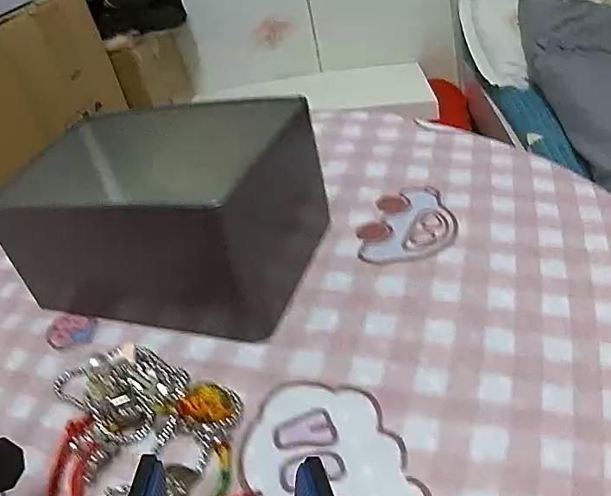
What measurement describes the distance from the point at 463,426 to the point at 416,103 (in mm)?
1074

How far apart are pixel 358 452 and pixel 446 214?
5.56 inches

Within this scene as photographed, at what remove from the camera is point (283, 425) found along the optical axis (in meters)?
0.180

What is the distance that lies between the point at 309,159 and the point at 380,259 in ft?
0.182

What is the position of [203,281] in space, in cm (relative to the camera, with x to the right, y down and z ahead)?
(-3.9, 1.3, 20.2)

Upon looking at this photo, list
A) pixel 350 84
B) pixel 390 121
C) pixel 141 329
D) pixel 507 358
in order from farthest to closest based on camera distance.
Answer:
pixel 350 84
pixel 390 121
pixel 141 329
pixel 507 358

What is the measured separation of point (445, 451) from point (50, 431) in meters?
0.155

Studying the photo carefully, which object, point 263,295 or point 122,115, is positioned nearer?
point 263,295

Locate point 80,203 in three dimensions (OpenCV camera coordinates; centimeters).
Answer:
(-8.8, -2.0, 19.8)

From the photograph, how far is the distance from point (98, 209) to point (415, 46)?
52.76 inches

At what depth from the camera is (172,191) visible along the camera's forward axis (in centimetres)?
19.0

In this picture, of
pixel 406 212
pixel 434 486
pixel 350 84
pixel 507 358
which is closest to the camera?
pixel 434 486

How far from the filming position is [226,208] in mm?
180

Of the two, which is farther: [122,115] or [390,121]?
[390,121]

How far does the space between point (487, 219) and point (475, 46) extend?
1058 millimetres

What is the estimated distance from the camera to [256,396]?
7.58 inches

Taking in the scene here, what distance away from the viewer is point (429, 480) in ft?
0.507

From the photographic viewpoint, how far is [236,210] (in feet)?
0.607

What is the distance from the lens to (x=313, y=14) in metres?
1.328

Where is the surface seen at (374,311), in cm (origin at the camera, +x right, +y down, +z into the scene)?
(2.9, 2.6, 21.9)

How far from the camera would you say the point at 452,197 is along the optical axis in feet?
0.913

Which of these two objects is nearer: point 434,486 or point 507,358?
point 434,486

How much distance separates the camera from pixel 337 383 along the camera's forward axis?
19.2cm
